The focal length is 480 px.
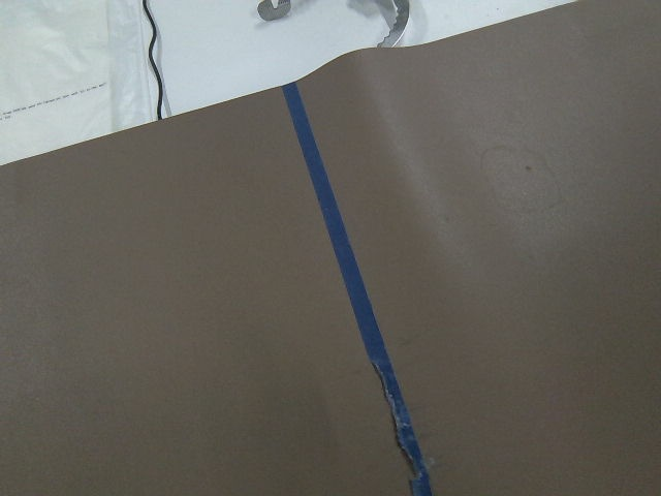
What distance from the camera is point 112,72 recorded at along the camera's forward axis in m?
0.495

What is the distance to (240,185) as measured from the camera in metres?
0.303

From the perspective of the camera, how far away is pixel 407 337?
254 millimetres

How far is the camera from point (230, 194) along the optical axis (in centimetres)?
30.1

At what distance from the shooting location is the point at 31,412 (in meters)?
0.258

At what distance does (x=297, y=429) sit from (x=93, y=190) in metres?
0.201

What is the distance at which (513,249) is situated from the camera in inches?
10.59

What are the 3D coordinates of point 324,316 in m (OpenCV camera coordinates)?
(-0.003, 0.036, 0.263)

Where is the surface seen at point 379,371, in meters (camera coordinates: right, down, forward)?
(0.025, 0.062, 0.249)

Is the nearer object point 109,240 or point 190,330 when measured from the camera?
point 190,330

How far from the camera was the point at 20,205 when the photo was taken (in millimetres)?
313

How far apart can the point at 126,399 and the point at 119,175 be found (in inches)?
5.70

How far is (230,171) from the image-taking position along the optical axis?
1.011ft

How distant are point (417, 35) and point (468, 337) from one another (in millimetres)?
345

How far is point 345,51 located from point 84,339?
36.0cm

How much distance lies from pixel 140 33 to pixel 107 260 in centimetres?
33.4

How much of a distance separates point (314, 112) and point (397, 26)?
8.52 inches

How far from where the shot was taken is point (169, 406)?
0.252 meters

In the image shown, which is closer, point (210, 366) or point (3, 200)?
point (210, 366)

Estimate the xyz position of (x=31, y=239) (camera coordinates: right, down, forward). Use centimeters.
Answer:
(-18.8, -0.7, 30.2)

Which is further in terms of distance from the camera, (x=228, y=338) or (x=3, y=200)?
(x=3, y=200)

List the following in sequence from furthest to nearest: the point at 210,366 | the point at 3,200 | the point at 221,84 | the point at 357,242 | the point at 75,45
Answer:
the point at 75,45
the point at 221,84
the point at 3,200
the point at 357,242
the point at 210,366

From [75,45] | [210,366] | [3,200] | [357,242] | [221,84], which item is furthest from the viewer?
[75,45]
